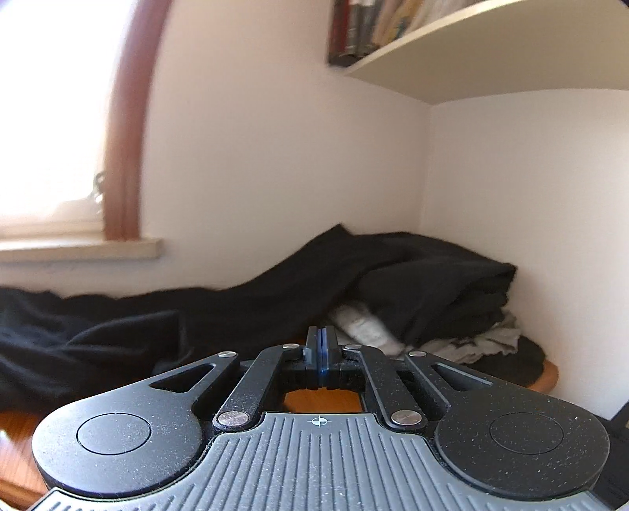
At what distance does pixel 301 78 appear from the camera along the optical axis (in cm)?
53.4

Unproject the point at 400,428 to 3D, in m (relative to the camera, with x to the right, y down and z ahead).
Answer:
(0.016, 0.035, 0.054)

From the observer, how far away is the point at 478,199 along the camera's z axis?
0.51 m

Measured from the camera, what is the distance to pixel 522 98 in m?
0.38

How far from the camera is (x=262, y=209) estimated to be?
1.873 ft

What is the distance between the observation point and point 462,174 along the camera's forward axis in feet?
1.81

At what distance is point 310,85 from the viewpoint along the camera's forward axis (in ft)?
1.79

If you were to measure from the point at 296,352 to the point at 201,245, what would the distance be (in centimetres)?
49.9

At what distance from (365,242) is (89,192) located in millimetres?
618

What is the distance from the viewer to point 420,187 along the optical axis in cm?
70.3

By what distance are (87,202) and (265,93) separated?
46.7cm

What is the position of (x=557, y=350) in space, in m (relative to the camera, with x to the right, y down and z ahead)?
(0.366, 0.137, 0.341)

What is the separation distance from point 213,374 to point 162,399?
0.71 inches

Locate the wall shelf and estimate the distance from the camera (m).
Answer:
(491, 59), 0.335 m

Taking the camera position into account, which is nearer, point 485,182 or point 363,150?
point 485,182

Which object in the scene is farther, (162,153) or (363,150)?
(363,150)

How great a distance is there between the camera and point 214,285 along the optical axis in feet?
1.85

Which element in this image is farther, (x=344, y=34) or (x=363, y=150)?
(x=363, y=150)
